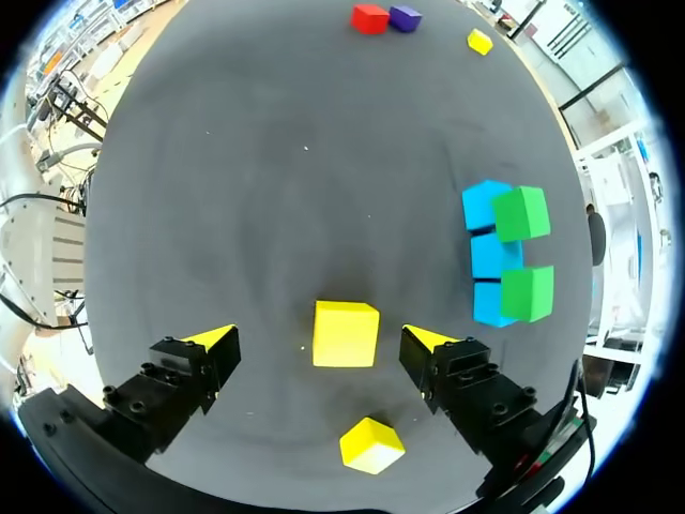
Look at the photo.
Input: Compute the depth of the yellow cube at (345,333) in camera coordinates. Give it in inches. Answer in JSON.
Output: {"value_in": 4.0}
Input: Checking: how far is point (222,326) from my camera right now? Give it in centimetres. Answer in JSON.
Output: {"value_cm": 12.6}
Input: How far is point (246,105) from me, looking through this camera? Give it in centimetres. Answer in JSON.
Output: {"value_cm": 14.0}
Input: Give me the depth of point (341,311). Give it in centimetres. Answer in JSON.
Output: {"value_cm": 10.3}
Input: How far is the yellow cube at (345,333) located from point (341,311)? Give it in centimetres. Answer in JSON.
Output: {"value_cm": 1.1}
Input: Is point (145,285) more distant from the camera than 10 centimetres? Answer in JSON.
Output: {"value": true}
